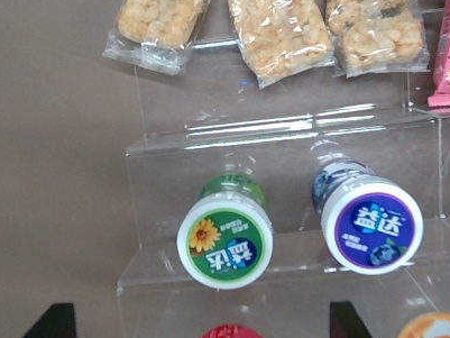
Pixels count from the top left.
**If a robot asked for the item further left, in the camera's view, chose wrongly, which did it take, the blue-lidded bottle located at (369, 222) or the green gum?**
the blue-lidded bottle

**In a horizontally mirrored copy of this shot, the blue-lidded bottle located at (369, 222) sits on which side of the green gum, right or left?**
left

